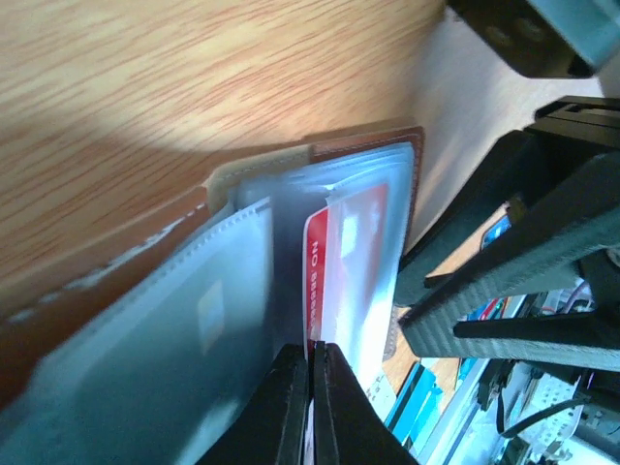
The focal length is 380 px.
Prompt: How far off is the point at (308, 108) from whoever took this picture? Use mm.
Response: 95 millimetres.

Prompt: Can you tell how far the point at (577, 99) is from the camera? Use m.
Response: 0.145 metres.

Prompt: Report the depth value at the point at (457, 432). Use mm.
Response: 381 millimetres.

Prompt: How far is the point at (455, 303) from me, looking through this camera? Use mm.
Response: 115 millimetres.

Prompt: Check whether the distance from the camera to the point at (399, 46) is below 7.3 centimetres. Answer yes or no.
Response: No.

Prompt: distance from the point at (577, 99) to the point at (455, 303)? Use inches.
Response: 3.9 inches.

